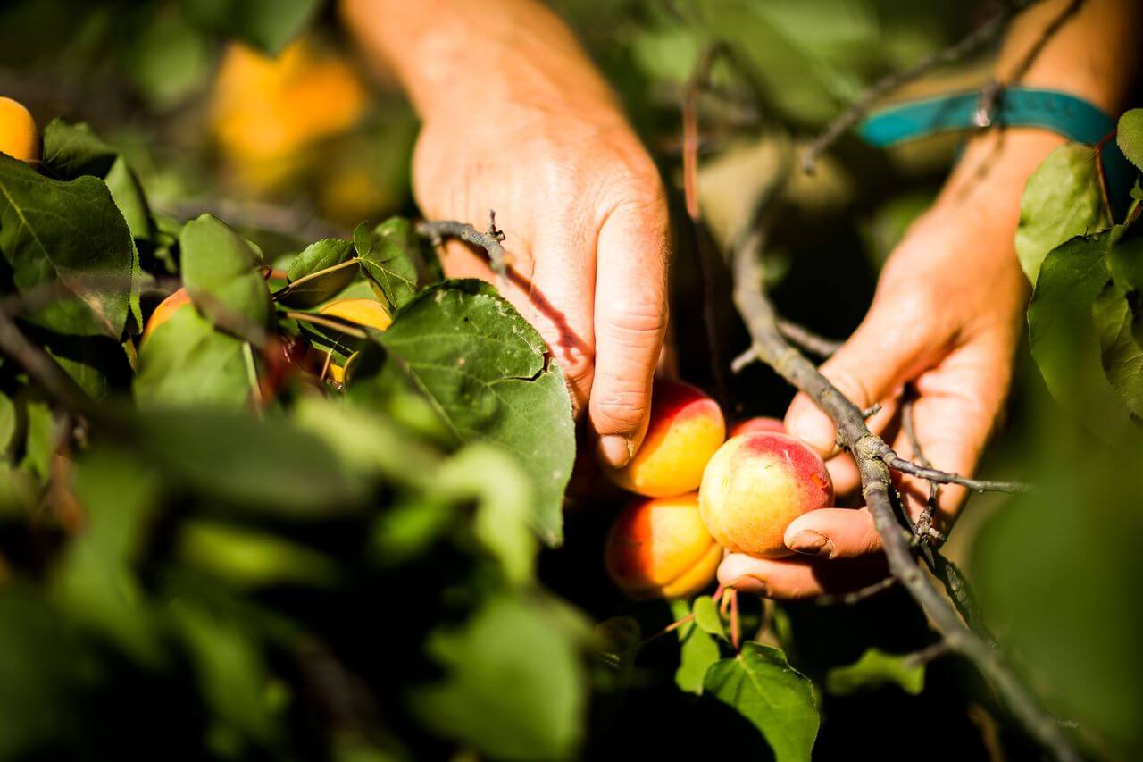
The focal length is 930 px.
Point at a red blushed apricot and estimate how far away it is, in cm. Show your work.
Pixel: (762, 491)
Edge pixels: (710, 532), (813, 451)
Size in the image = sqrt((813 - 710)^2 + (532 - 451)^2) = 131 px
Physical size ≈ 4.6 cm
Distance = focal length * physical size / size in the image = 930 * 4.6 / 131 = 32.7 cm
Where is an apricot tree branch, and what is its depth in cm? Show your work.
Pixel: (882, 501)
Edge pixels: (731, 259), (1056, 757)
Size in the image = sqrt((1056 - 731)^2 + (757 - 259)^2) = 595 px
Physical size ≈ 18.4 cm
Distance = focal length * physical size / size in the image = 930 * 18.4 / 595 = 28.8 cm
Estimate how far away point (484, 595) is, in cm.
21.0
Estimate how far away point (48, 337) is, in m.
0.264
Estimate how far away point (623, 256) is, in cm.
33.0
